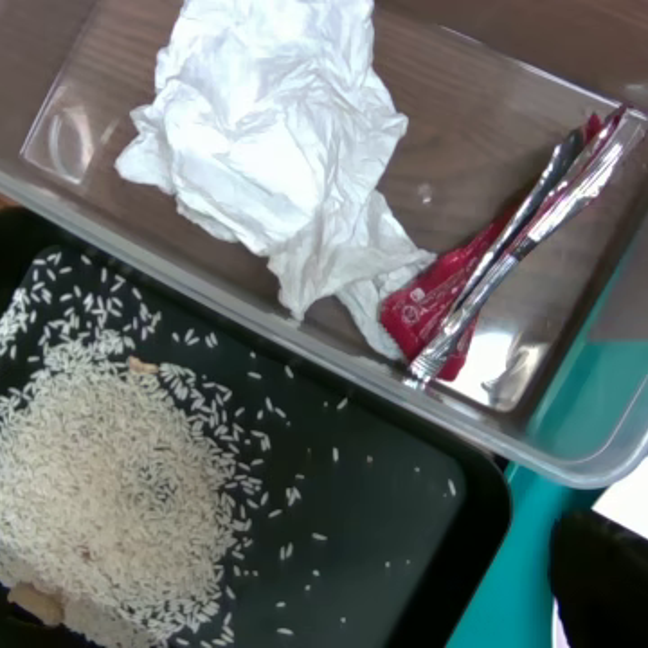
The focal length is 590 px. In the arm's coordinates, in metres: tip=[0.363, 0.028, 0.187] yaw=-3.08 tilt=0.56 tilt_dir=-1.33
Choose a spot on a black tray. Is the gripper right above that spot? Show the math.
Black tray: pixel (378, 504)
Where the gripper would land: (318, 433)
Offset right in the image ~ 0.029 m
Offset up in the image ~ -0.034 m
Image right, in the arm's axes = (cos(yaw), sin(yaw)) = (cos(-3.08), sin(-3.08)) = (-0.998, -0.062)
Image up, in the arm's axes = (-sin(yaw), cos(yaw)) = (0.062, -0.998)
Move = offset right * image right + offset up * image up = 0.029 * (-0.998, -0.062) + (-0.034) * (0.062, -0.998) = (-0.031, 0.032) m
New position = tip + move = (0.363, 0.028) + (-0.031, 0.032) = (0.332, 0.060) m
Length of the move = sqrt((-0.031)**2 + 0.032**2) = 0.045 m
Lined up (within 0.02 m)? 0.045 >= 0.02, so no
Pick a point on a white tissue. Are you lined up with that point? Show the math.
White tissue: pixel (270, 126)
Where the gripper would land: (318, 433)
Offset right in the image ~ -0.020 m
Offset up in the image ~ 0.141 m
Image right, in the arm's axes = (cos(yaw), sin(yaw)) = (cos(-3.08), sin(-3.08)) = (-0.998, -0.062)
Image up, in the arm's axes = (-sin(yaw), cos(yaw)) = (0.062, -0.998)
Move = offset right * image right + offset up * image up = -0.020 * (-0.998, -0.062) + 0.141 * (0.062, -0.998) = (0.029, -0.139) m
New position = tip + move = (0.363, 0.028) + (0.029, -0.139) = (0.392, -0.111) m
Length of the move = sqrt(0.029**2 + (-0.139)**2) = 0.142 m
Lined up (within 0.02 m)? 0.142 >= 0.02, so no
